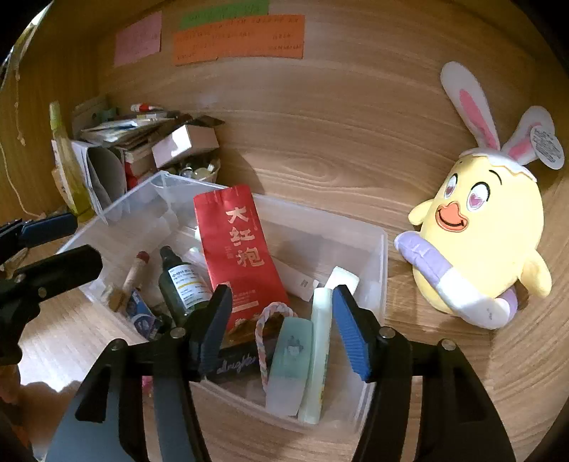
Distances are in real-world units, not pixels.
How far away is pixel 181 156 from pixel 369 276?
26.9cm

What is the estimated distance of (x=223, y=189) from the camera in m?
0.195

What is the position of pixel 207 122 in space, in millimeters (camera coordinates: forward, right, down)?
(270, -104, -161)

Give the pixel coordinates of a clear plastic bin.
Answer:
(382, 256)

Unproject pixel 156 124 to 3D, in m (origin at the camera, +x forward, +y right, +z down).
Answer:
(0.241, -0.173, -0.153)

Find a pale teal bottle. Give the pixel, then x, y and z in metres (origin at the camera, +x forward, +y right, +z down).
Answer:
(293, 359), at (0.131, 0.009, 0.083)

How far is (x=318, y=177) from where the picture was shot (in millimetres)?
299

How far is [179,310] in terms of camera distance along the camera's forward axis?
146 millimetres

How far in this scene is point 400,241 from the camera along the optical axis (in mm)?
206

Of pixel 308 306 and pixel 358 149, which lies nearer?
pixel 308 306

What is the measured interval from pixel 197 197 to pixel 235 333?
122mm

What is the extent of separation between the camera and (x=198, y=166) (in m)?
0.282

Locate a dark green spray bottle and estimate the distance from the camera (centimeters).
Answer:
[183, 282], 15.8 centimeters

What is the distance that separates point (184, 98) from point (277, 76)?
0.159m

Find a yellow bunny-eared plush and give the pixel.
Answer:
[484,234]

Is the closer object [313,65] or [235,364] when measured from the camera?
[235,364]

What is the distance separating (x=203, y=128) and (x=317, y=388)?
327mm

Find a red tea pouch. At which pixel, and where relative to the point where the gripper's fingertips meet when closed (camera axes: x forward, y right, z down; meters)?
[242,248], offset (0.055, -0.034, -0.025)

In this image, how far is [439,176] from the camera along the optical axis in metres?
0.230

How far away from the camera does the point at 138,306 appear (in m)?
0.152

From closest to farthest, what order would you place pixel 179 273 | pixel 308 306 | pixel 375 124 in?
pixel 179 273
pixel 308 306
pixel 375 124

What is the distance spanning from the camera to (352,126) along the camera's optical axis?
23.9 centimetres
